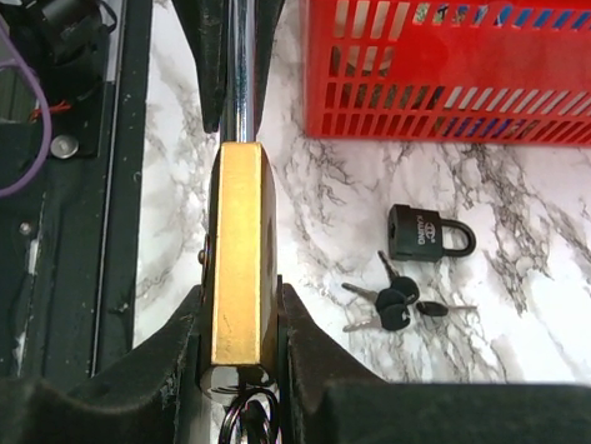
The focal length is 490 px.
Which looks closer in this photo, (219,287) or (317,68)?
(219,287)

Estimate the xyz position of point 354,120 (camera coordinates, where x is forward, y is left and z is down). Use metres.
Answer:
(0.527, -0.062, -0.107)

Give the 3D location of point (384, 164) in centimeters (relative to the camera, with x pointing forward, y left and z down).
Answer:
(56.0, -9.9, -6.4)

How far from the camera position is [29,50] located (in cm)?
46.1

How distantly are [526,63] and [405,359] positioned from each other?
28.6cm

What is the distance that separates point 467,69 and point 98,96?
1.307ft

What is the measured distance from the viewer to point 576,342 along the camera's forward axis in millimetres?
488

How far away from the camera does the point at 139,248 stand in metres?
0.488

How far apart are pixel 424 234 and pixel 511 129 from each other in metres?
0.167

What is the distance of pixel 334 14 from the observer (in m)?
0.381

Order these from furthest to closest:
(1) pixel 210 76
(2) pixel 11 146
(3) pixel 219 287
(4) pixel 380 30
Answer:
(2) pixel 11 146 → (4) pixel 380 30 → (1) pixel 210 76 → (3) pixel 219 287

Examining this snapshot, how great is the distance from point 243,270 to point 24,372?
0.423 m

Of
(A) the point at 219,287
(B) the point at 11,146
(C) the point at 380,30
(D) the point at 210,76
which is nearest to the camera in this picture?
(A) the point at 219,287

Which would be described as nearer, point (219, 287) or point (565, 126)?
point (219, 287)

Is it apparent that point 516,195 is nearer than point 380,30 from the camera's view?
No

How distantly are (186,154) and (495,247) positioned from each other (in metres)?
0.346

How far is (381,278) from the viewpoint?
498 mm

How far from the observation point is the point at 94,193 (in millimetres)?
512

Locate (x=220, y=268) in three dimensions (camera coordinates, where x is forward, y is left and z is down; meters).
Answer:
(0.093, 0.014, 0.009)

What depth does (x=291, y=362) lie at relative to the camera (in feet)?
0.294

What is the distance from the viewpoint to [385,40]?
0.411m

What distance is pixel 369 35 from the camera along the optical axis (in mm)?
406

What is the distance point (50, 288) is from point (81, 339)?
0.062 m
